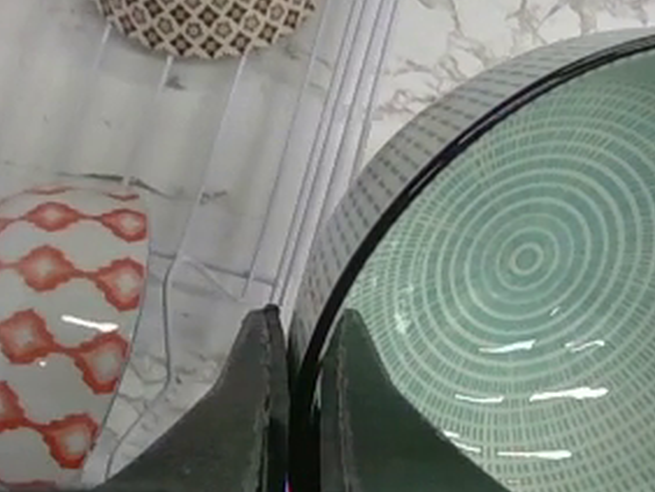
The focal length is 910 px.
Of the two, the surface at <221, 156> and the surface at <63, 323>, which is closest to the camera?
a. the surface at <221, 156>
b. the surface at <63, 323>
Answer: b
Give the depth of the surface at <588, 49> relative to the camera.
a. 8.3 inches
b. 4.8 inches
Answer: b
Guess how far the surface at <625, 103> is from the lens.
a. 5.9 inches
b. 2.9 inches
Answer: a
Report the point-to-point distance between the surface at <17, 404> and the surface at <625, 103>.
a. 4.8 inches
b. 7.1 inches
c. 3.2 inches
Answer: b
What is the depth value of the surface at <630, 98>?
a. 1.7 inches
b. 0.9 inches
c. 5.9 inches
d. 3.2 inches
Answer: c
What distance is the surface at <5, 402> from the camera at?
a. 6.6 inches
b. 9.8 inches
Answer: b
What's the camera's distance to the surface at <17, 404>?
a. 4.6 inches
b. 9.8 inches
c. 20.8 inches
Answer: b
